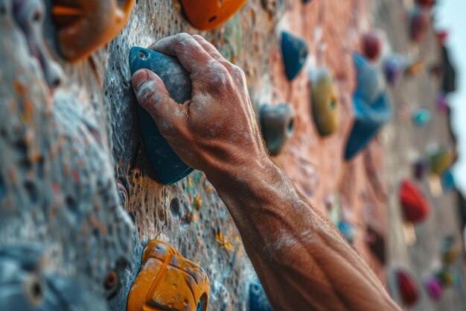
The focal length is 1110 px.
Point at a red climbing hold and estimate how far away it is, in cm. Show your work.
Pixel: (413, 202)
Opposite edges: (404, 180), (420, 221)
Size in pixels = sqrt((420 - 404)**2 + (221 - 180)**2) = 44 px
Real size ~ 13.3 cm
Depth = focal length * real size / size in pixels = 1110 * 13.3 / 44 = 335.5 cm
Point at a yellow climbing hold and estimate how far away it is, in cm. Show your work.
Pixel: (324, 101)
Opposite edges: (321, 68), (328, 134)
Size in pixels = sqrt((328 - 321)**2 + (134 - 68)**2) = 66 px
Real size ~ 14.2 cm
Depth = focal length * real size / size in pixels = 1110 * 14.2 / 66 = 238.8 cm
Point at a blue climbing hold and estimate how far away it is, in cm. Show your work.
Pixel: (149, 127)
Opposite edges: (158, 52), (167, 183)
Size in pixels = sqrt((167 - 158)**2 + (183 - 52)**2) = 131 px
Real size ~ 17.7 cm
Depth = focal length * real size / size in pixels = 1110 * 17.7 / 131 = 150.0 cm
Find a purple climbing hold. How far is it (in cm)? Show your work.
Pixel: (394, 68)
Opposite edges: (390, 83), (397, 54)
Size in pixels = sqrt((397 - 390)**2 + (83 - 54)**2) = 30 px
Real size ~ 9.3 cm
Depth = focal length * real size / size in pixels = 1110 * 9.3 / 30 = 344.1 cm
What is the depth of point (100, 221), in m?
1.297
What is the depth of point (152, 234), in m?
1.538
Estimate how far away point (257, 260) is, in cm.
143.7
